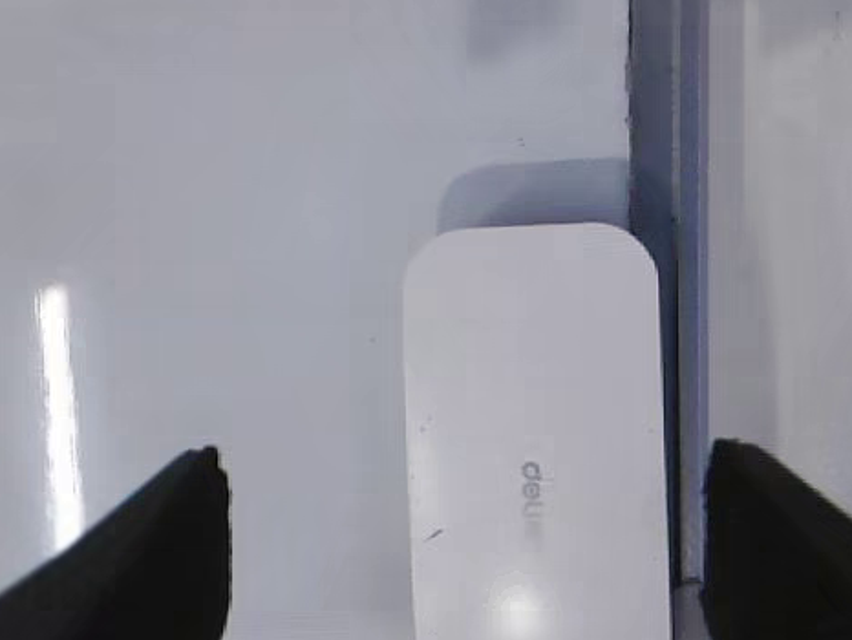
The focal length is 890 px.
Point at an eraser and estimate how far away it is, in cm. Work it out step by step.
Position in the image: (536, 485)
Endpoints: (409, 499), (665, 490)
Size in the image = sqrt((665 - 409)^2 + (499 - 490)^2) = 256 px
Physical size: about 6.2 cm
Depth = focal length * physical size / size in the image = 890 * 6.2 / 256 = 21.6 cm
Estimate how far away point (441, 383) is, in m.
0.22
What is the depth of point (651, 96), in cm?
23.0
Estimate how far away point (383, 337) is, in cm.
24.5
